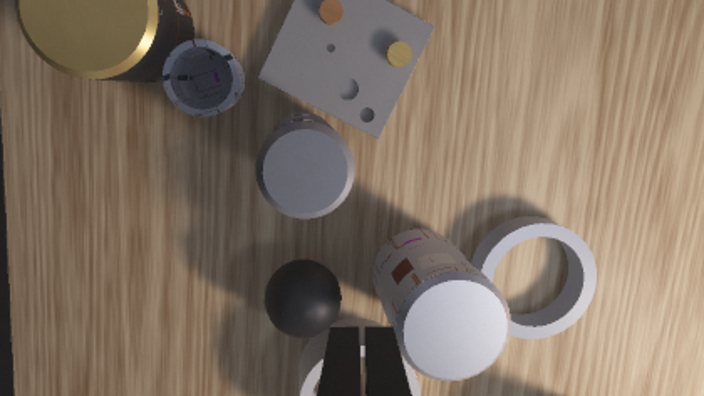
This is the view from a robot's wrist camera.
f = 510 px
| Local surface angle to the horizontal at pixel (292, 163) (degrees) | 0 degrees |
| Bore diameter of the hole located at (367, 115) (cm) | 1.1 cm |
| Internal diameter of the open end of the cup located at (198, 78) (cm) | 4.0 cm |
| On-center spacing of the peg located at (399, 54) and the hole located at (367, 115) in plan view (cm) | 5.0 cm |
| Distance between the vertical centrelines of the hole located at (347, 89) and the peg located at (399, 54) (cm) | 4.5 cm |
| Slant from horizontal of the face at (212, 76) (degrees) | 0 degrees |
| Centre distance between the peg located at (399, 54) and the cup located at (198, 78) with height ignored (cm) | 13.8 cm |
